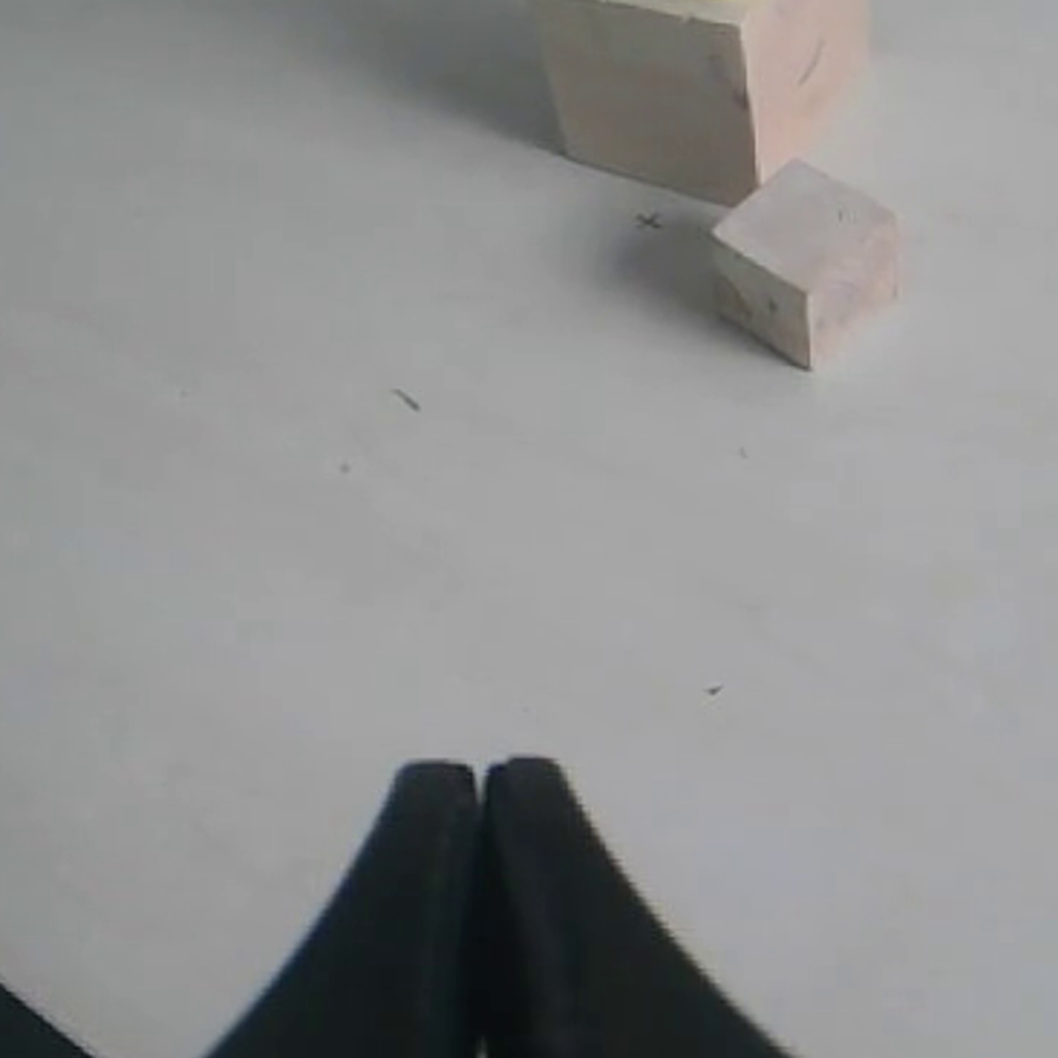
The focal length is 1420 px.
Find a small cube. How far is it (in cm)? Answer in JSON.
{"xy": [805, 258], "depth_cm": 41.9}
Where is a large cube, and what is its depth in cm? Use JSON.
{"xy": [701, 79], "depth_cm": 45.0}
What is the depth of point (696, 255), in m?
0.484
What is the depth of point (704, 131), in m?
0.469
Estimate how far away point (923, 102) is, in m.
0.494
